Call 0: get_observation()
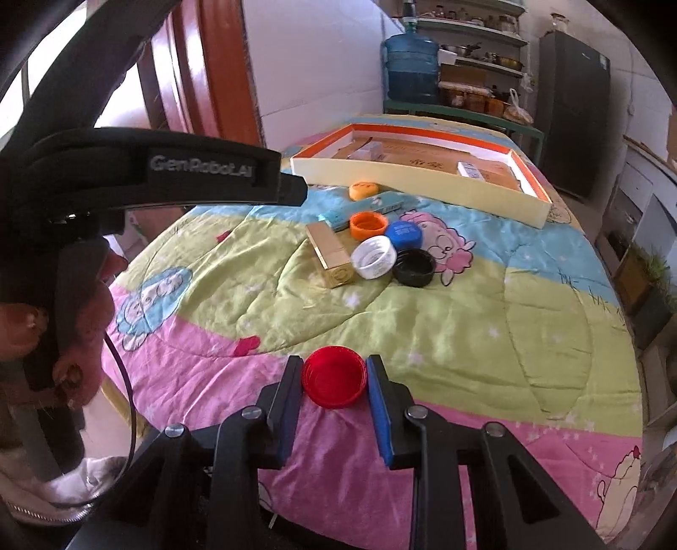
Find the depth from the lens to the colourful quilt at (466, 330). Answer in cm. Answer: Along the camera's viewing axis, the colourful quilt at (466, 330) is 14.0 cm out.
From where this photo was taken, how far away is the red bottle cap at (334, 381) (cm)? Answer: The distance between the lens and the red bottle cap at (334, 381) is 11.9 cm.
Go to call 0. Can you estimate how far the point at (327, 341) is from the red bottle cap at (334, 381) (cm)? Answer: The distance from the red bottle cap at (334, 381) to the point at (327, 341) is 3.1 cm.
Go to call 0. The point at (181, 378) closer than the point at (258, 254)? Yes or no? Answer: yes
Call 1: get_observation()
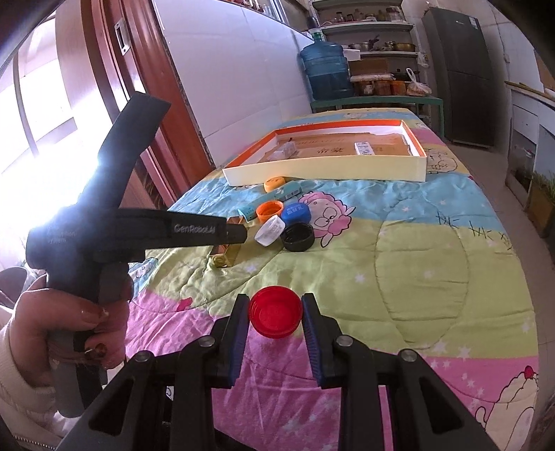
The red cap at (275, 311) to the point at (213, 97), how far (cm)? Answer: The distance from the red cap at (275, 311) to the point at (213, 97) is 54.7 cm.
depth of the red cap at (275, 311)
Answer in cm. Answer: The picture puts the red cap at (275, 311) at a depth of 11.5 cm.
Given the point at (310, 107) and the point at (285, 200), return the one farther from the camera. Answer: In this photo, of the point at (310, 107) and the point at (285, 200), the more distant one is the point at (310, 107).
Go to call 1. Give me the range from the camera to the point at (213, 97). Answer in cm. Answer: Relative to the camera, the point at (213, 97) sits at a depth of 47.0 cm.
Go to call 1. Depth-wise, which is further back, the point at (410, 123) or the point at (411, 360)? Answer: For the point at (410, 123) versus the point at (411, 360), the deeper object is the point at (410, 123).
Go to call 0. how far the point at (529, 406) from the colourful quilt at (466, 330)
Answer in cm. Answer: The distance separating the point at (529, 406) and the colourful quilt at (466, 330) is roughly 6.1 cm.
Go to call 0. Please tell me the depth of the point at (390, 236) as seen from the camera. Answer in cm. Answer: The distance from the camera to the point at (390, 236) is 19.1 cm.
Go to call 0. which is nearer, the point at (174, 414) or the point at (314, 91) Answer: Weighing the point at (174, 414) against the point at (314, 91) for camera distance, the nearer is the point at (174, 414).
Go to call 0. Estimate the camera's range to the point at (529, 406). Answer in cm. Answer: The camera sees the point at (529, 406) at a depth of 10.1 cm.
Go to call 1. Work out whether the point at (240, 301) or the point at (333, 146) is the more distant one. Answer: Comparing the point at (333, 146) and the point at (240, 301), the more distant object is the point at (333, 146).
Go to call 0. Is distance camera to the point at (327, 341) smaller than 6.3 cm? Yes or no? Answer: no
